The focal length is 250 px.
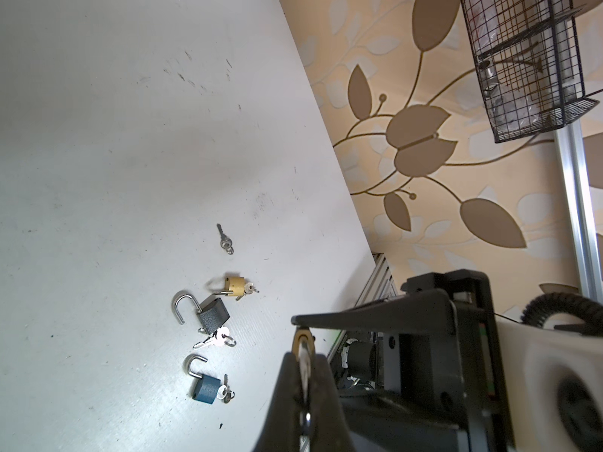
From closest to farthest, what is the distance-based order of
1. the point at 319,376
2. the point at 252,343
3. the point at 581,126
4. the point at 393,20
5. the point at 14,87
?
the point at 319,376 → the point at 14,87 → the point at 252,343 → the point at 581,126 → the point at 393,20

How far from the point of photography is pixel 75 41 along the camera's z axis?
0.26m

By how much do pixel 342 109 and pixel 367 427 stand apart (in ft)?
2.09

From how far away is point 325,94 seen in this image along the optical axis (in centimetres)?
64.1

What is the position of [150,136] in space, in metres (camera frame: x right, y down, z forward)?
(-0.178, -0.099, 0.300)

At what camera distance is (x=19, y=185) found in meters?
0.22

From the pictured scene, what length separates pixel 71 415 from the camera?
21.7cm

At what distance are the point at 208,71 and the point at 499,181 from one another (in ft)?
1.92

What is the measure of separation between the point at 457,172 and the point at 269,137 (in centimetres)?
42.1

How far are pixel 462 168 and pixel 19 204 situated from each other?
0.69m

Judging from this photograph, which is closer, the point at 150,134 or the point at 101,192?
the point at 101,192

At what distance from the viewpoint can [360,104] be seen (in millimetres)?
607

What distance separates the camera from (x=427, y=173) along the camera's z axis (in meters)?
0.59

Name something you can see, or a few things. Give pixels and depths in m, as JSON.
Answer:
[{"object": "loose key", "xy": [225, 239], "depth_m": 0.349}, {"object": "white table", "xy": [82, 196], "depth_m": 0.246}, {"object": "small brass padlock", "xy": [235, 286], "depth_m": 0.342}, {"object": "grey padlock", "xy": [211, 315], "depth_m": 0.310}, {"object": "blue padlock", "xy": [206, 387], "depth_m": 0.293}]

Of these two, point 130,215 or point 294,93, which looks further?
point 294,93

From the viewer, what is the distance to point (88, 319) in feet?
0.77

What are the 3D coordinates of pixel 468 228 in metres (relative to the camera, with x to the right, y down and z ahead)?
(0.397, 0.004, 0.588)

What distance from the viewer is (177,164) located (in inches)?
12.57
